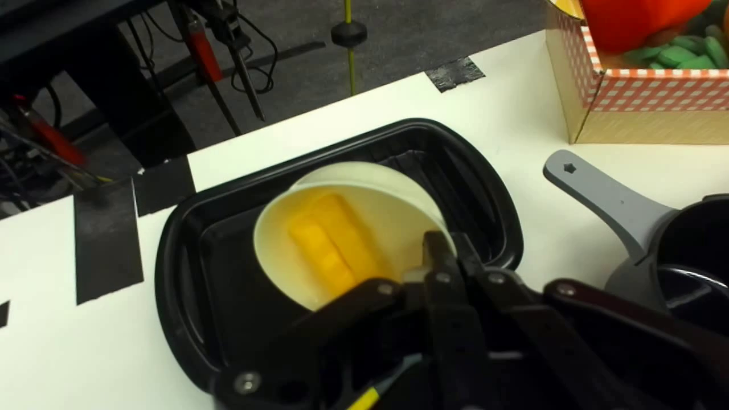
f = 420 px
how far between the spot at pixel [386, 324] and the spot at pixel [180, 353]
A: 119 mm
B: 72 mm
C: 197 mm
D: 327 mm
C
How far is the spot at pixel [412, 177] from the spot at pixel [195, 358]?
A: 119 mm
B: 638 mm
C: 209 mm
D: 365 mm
C
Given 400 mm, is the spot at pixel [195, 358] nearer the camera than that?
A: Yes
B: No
A
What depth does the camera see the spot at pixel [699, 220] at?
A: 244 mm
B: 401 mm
A
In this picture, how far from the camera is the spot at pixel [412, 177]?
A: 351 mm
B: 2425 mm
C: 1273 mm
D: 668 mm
A
